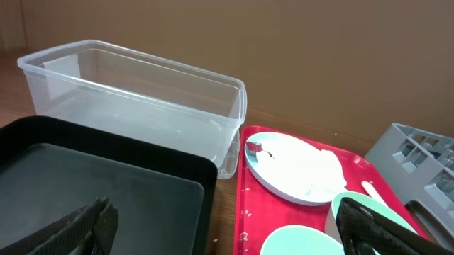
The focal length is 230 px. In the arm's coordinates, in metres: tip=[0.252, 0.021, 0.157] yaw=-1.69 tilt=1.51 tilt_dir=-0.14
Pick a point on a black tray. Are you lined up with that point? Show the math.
Black tray: at (69, 163)
Going straight down, the gripper lands: below the image
Gap right in the image ≈ -0.171 m
Gap up in the image ≈ 0.173 m
Image right, in the arm's axes = (cos(yaw), sin(yaw)) = (cos(-1.69), sin(-1.69)) = (-0.119, -0.993)
Image up, in the arm's axes = (-sin(yaw), cos(yaw)) = (0.993, -0.119)
Move = gap right × image right + gap up × image up = -0.171 × (-0.119, -0.993) + 0.173 × (0.993, -0.119) = (0.192, 0.149) m
Goal = tip + move = (0.252, 0.021) + (0.192, 0.149) = (0.444, 0.170) m
Length of the move = √(0.192² + 0.149²) = 0.243 m
Lined up (within 0.02 m)? 0.243 ≥ 0.02, so no
